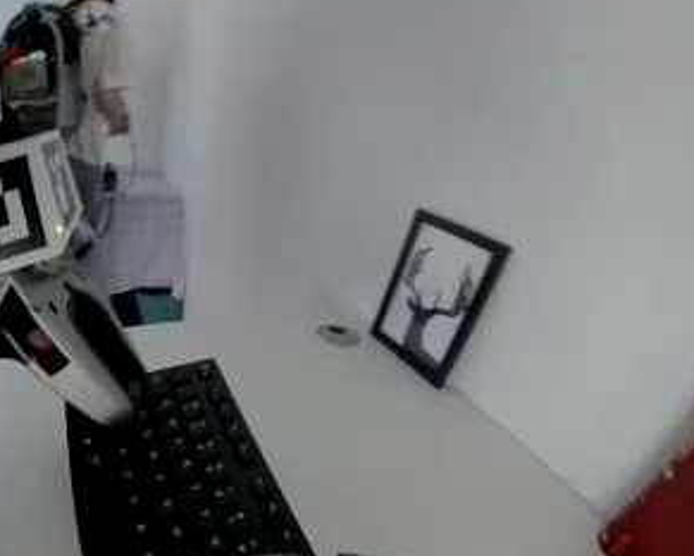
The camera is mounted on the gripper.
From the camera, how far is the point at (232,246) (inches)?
43.5 inches
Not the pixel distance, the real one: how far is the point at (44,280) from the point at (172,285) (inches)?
61.6 inches
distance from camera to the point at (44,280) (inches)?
7.3 inches
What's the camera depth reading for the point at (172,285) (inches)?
63.7 inches
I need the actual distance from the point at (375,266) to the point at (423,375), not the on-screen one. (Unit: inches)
8.0 inches
